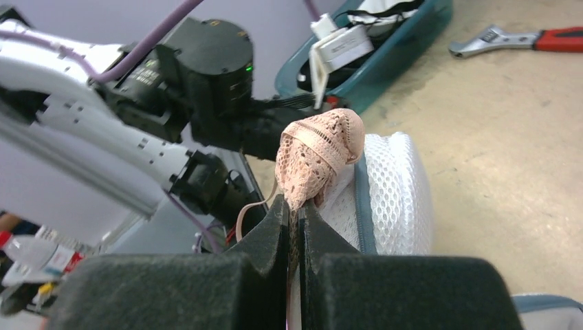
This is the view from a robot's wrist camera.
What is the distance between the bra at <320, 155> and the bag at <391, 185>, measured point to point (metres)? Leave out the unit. 0.043
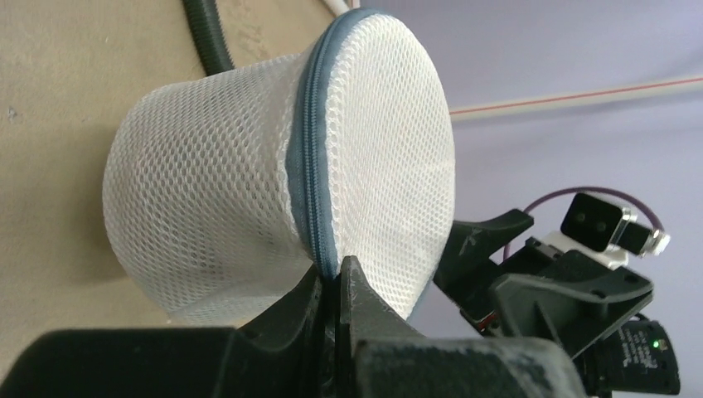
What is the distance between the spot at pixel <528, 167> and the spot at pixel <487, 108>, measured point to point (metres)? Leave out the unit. 0.173
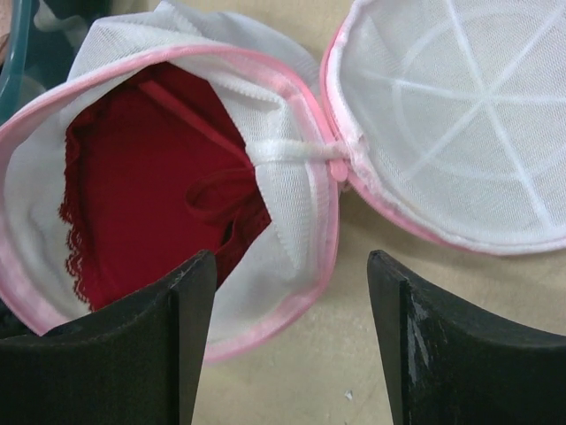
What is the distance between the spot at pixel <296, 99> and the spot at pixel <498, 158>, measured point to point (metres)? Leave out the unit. 0.105
